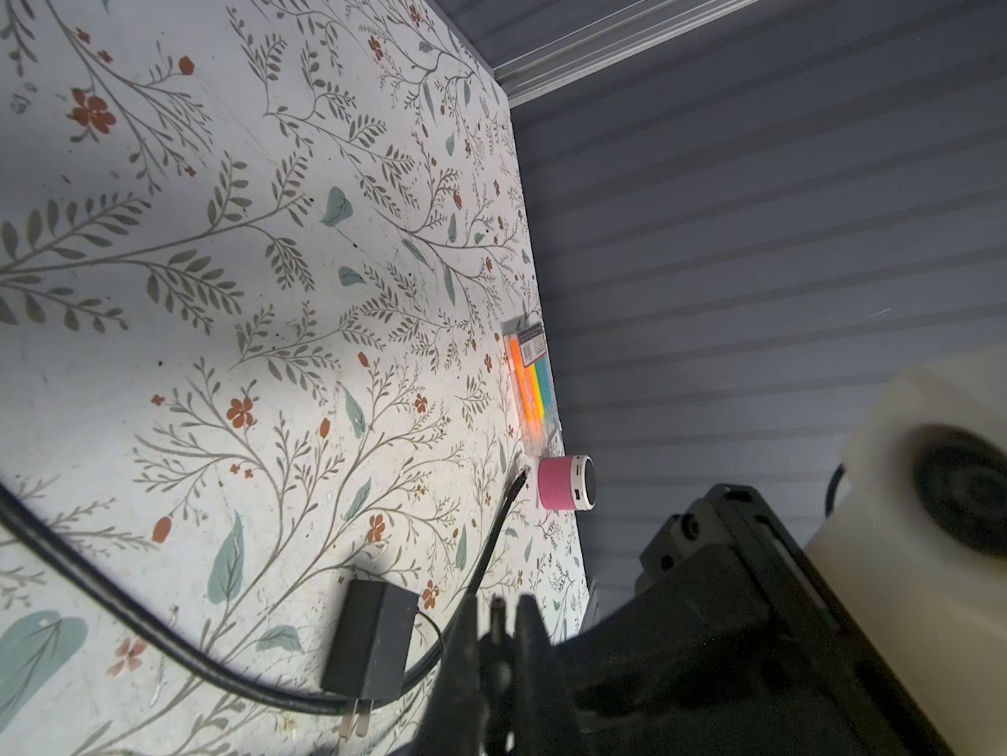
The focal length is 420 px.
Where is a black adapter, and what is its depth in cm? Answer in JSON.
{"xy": [372, 641], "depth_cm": 21.2}
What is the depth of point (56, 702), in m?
0.13
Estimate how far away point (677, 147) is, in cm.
55.1
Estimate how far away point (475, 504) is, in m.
0.37
